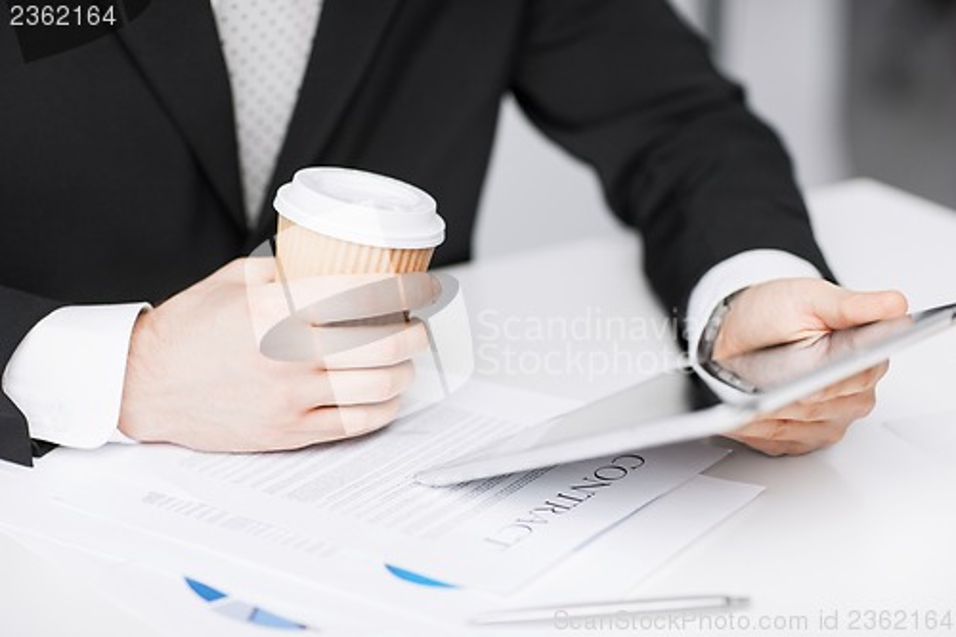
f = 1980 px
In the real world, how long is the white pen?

12.6 centimeters

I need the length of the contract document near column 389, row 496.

32.8 centimeters

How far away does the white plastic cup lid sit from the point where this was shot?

95.2 centimeters

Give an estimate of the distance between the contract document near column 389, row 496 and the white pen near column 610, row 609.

14.6 centimeters

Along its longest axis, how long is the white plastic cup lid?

8.3 centimeters

